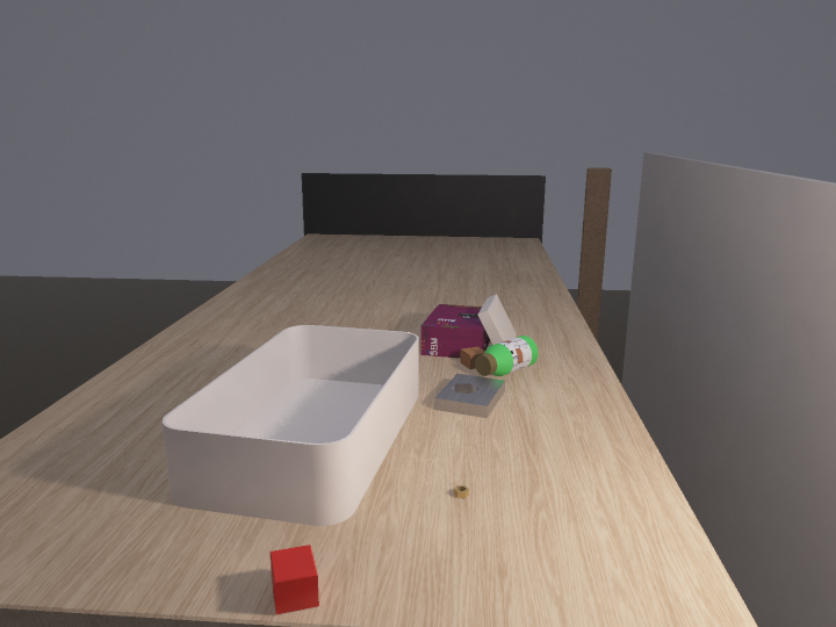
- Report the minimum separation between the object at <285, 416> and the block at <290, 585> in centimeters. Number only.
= 6.7
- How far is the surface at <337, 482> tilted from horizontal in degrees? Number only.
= 90
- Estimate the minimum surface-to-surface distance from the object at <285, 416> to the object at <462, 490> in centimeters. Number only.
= 8.5
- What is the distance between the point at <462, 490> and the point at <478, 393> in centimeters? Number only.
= 21.3
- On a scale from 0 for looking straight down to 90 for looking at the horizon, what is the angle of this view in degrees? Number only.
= 74
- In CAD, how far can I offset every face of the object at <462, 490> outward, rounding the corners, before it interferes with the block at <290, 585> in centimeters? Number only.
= 16.7
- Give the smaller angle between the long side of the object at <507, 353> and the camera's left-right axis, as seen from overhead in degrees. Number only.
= 42
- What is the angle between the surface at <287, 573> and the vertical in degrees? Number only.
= 89
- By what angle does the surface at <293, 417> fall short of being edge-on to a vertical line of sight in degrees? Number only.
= 90
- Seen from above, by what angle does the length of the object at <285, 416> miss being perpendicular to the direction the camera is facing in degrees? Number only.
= 78
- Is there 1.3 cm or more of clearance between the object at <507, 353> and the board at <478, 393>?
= Yes
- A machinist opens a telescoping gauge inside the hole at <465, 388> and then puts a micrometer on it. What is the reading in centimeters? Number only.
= 3.4
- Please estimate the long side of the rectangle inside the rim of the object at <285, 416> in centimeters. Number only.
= 32.6
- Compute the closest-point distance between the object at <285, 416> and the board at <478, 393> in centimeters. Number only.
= 2.8
